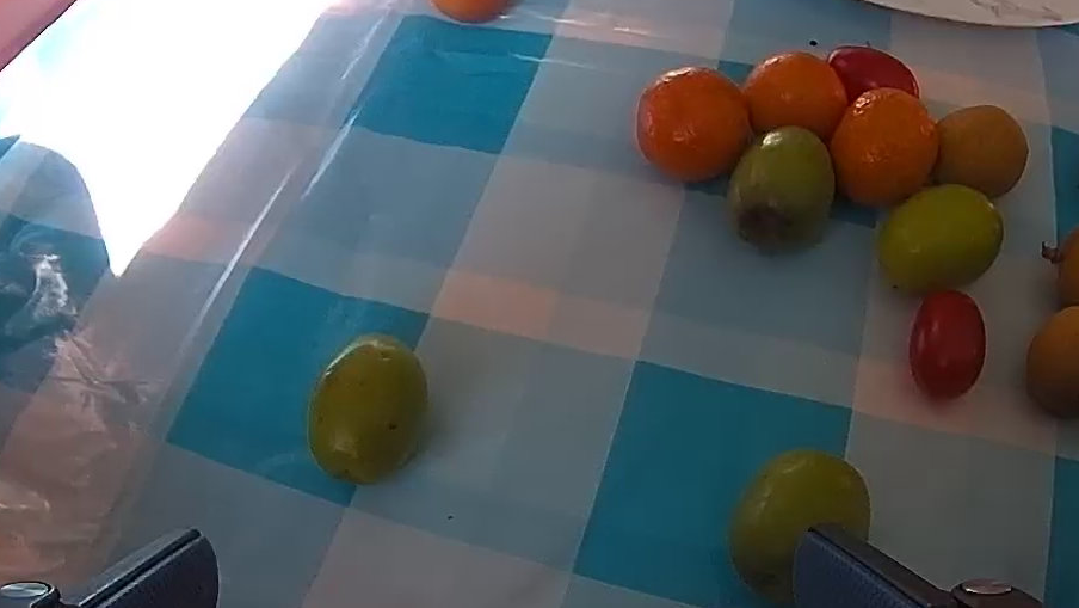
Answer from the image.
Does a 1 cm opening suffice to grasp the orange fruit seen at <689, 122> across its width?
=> No
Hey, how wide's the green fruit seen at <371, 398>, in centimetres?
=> Roughly 2.7 cm
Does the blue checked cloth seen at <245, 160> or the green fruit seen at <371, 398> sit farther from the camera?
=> The blue checked cloth
